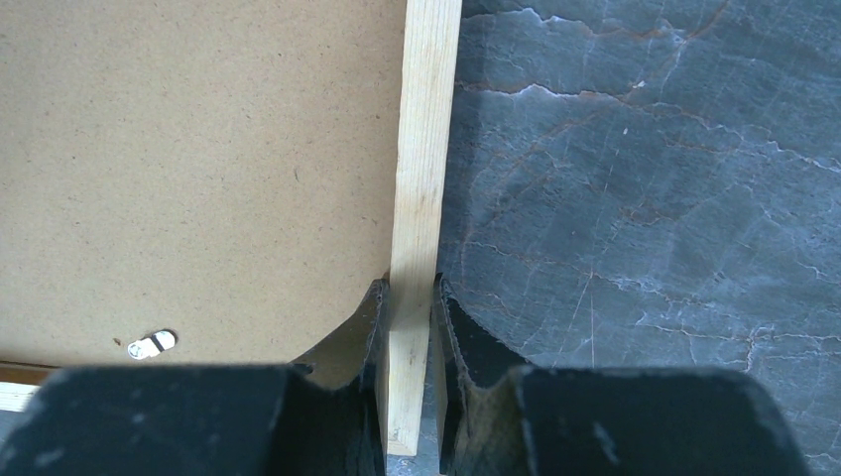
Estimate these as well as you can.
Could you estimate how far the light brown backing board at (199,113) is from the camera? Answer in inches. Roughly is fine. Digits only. 5
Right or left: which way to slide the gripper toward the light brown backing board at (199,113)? left
